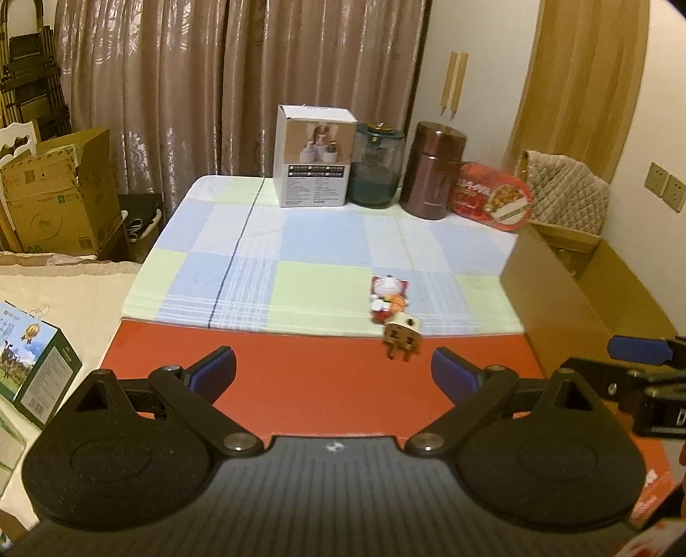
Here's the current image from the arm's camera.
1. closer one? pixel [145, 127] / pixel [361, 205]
Pixel [361, 205] is the nearer one.
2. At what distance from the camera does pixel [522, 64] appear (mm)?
About 582 mm from the camera.
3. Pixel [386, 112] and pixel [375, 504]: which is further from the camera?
Pixel [386, 112] is the farther one.
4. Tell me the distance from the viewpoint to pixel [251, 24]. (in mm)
Close to 1026 mm.
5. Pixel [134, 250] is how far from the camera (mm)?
1235 mm from the camera.
